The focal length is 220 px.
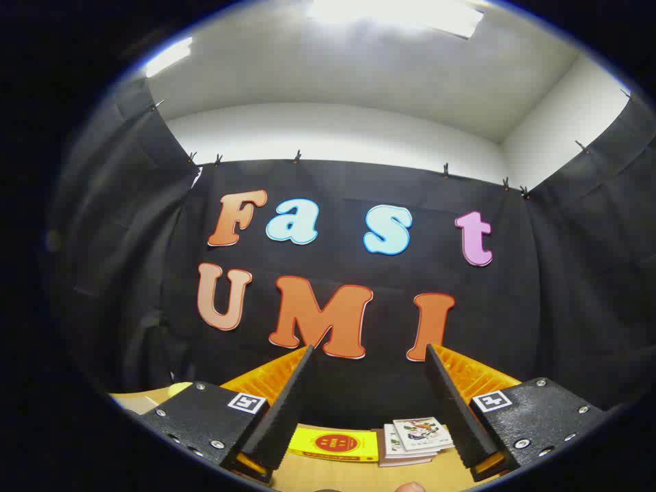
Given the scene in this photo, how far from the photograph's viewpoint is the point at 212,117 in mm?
1878

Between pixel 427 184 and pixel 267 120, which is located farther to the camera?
pixel 267 120

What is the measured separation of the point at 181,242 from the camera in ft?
3.31

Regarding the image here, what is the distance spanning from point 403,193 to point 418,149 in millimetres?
1026

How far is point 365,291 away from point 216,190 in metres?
1.03

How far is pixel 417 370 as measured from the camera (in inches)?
24.34

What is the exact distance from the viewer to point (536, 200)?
79.7 cm

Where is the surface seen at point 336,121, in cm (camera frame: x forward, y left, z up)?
(174.8, -1.4, 128.4)

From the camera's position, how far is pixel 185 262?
3.161ft

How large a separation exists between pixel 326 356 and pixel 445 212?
81.9 cm

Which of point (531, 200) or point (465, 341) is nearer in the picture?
point (465, 341)

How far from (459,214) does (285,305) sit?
85.0 centimetres

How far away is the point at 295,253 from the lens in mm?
880

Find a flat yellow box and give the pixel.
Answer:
[333,444]

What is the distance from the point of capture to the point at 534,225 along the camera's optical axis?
2.530 feet

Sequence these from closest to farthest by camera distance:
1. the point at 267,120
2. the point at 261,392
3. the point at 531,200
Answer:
the point at 261,392
the point at 531,200
the point at 267,120

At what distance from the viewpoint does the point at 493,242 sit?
0.79m

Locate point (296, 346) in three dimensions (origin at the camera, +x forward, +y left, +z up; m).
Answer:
(0.717, 0.125, -0.398)
